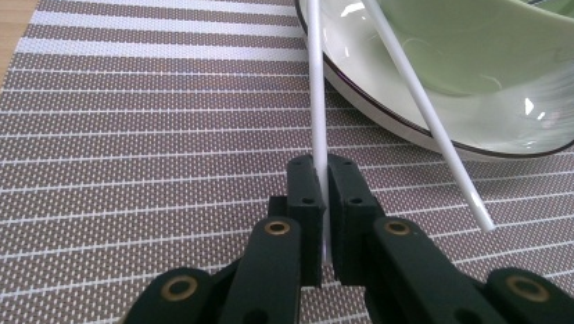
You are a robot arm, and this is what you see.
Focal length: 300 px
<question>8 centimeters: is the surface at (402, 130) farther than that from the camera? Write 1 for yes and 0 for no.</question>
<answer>1</answer>
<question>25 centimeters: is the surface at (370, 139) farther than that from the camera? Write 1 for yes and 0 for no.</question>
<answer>0</answer>
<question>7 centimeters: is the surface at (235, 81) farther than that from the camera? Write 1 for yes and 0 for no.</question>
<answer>1</answer>
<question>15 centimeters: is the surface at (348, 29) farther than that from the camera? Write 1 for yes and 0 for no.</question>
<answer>1</answer>
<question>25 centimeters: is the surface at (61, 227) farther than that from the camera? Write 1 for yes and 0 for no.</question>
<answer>0</answer>
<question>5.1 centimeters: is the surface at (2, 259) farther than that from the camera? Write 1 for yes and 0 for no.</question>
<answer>1</answer>
